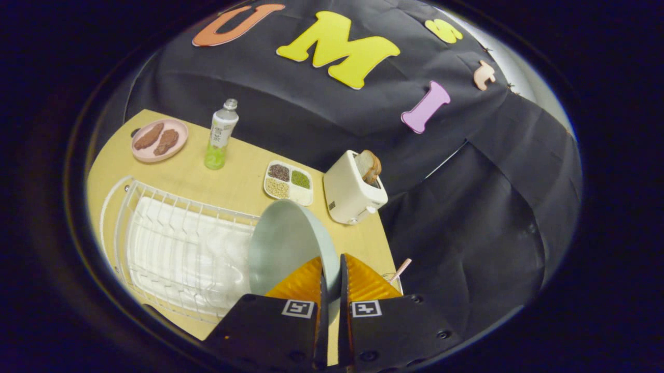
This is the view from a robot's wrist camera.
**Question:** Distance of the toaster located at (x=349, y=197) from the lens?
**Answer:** Approximately 490 mm.

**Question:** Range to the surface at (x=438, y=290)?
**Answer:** Approximately 560 mm.

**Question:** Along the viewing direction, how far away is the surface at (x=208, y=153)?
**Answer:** Approximately 335 mm.

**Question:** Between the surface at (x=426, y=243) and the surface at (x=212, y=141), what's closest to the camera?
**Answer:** The surface at (x=212, y=141).

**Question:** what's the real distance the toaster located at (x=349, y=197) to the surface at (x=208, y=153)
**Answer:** Approximately 433 mm.

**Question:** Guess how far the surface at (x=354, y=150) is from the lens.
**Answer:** Approximately 718 mm.

